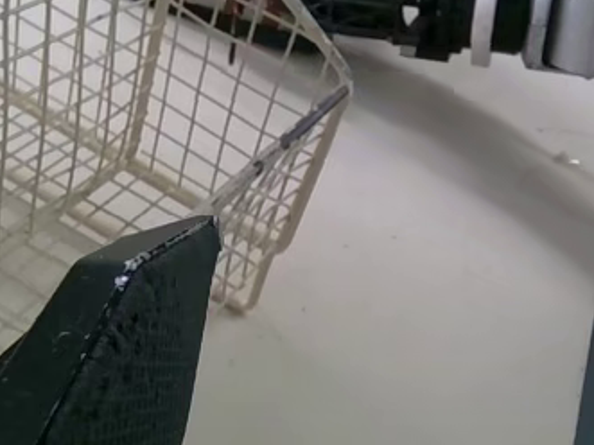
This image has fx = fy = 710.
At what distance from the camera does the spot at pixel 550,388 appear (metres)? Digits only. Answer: 0.294
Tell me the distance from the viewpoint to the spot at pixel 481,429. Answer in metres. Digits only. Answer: 0.269
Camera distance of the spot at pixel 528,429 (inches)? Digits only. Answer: 10.8
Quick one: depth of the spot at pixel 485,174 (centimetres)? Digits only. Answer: 39.7
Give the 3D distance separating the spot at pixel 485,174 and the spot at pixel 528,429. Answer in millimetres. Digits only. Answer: 165
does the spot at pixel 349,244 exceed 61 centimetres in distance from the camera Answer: No.
